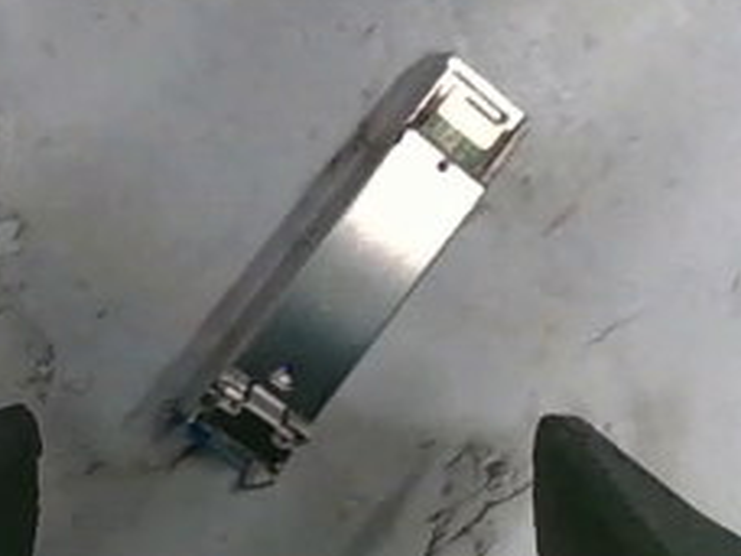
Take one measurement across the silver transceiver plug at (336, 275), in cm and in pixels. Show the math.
Physical size ≈ 1.9 cm
Opposite edges: (277, 229), (392, 319)
Size in pixels = √((392 − 277)² + (319 − 229)²) = 146 px
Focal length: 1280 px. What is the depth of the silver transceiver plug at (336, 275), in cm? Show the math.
Depth = focal length × physical size ÷ size in pixels = 1280 × 1.9 ÷ 146 = 16.7 cm
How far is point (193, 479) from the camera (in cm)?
16.5
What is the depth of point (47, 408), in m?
0.16
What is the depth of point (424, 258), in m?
0.16
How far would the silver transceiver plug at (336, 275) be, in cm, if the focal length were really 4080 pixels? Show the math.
Depth = focal length × physical size ÷ size in pixels = 4080 × 1.9 ÷ 146 = 53.1 cm
